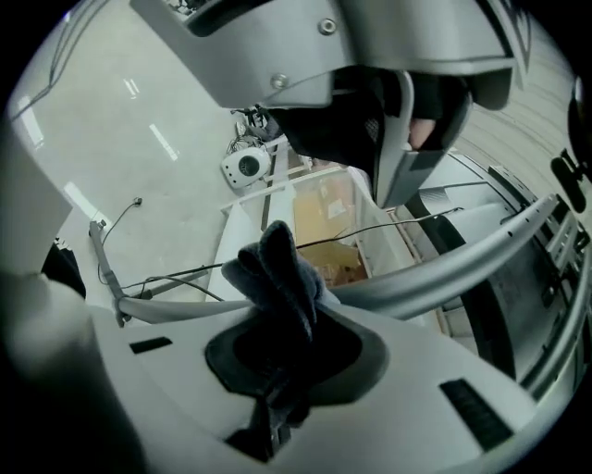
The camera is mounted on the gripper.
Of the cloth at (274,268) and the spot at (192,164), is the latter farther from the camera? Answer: yes
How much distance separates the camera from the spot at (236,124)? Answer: 162.2 cm
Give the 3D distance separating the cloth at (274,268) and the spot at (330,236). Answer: 49.6 cm
